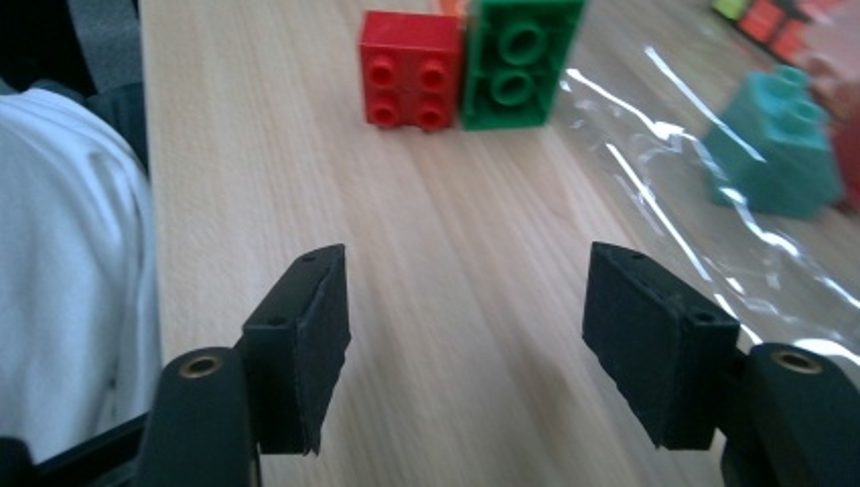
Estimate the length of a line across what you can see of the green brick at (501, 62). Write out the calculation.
Real span ≈ 3.2 cm
Edge pixels: (467, 60), (562, 67)
Apparent span = √((562 − 467)² + (67 − 60)²) = 95 px
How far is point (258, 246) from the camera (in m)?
0.131
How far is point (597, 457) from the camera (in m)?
0.104
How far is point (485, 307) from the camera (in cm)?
12.3
